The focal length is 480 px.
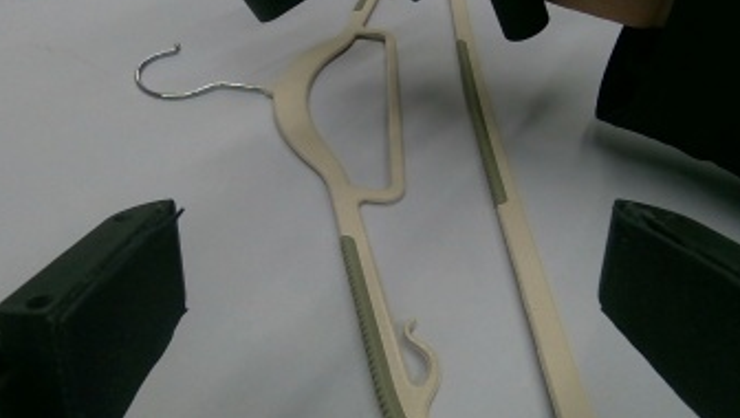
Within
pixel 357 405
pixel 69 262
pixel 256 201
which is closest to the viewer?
pixel 69 262

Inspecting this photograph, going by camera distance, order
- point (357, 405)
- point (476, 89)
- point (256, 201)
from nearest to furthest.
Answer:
point (357, 405), point (256, 201), point (476, 89)

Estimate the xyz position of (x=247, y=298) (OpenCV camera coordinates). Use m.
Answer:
(-0.048, 0.035, 0.184)

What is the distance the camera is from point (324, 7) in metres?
0.341

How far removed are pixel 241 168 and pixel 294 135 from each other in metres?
0.033

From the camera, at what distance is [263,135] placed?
245 millimetres

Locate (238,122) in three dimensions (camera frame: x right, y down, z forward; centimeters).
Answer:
(-7.0, -4.6, 25.0)

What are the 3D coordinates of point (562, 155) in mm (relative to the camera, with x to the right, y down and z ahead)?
(104, -29, 263)

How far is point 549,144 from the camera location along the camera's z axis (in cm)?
26.8

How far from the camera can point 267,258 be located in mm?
197

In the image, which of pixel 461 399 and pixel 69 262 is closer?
pixel 69 262

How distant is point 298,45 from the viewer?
0.305 metres

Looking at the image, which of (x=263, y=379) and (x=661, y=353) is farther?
(x=263, y=379)

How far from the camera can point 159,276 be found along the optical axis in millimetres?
82

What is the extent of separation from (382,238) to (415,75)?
0.428 feet

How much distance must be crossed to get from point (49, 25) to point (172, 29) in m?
0.077

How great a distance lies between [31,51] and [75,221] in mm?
144

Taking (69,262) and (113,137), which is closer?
(69,262)

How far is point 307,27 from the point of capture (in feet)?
1.052

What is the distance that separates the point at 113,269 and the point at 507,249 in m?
0.176

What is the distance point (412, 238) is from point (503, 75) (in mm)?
151

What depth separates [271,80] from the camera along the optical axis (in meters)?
0.277

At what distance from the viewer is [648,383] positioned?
183 mm
